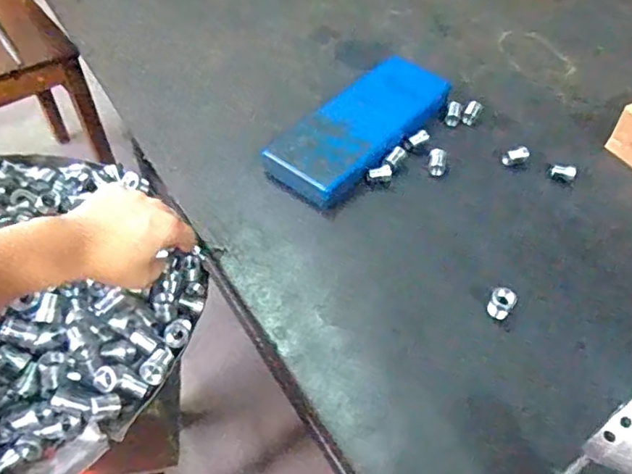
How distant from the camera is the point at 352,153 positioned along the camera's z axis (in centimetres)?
58.7

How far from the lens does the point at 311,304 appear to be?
49.6 centimetres

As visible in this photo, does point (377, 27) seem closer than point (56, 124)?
Yes

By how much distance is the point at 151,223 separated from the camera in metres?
0.456

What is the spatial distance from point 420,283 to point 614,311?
0.180 metres

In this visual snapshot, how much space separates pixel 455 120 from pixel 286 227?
25.5cm

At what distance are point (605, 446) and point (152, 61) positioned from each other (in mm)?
650

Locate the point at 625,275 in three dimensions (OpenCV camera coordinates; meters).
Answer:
(0.301, 0.037, 0.535)

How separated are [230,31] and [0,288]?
19.45 inches

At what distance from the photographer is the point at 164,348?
472mm

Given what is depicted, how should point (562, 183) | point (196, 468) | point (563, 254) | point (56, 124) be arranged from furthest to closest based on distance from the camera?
point (56, 124) → point (196, 468) → point (562, 183) → point (563, 254)

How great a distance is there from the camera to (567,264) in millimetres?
538

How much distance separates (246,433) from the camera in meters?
1.000

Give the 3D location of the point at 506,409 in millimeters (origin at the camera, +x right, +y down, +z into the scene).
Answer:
(153, 138, 443)

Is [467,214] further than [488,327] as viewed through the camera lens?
Yes

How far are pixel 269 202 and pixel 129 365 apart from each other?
203 millimetres

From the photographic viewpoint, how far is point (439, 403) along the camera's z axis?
0.449 metres

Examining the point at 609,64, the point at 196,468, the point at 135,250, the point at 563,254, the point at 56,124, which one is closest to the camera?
the point at 135,250

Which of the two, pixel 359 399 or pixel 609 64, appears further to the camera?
pixel 609 64

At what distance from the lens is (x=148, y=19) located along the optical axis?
758mm

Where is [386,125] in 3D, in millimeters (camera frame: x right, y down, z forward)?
(78, -124, 617)

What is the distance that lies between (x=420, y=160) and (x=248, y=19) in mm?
350

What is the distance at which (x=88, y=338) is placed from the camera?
464mm
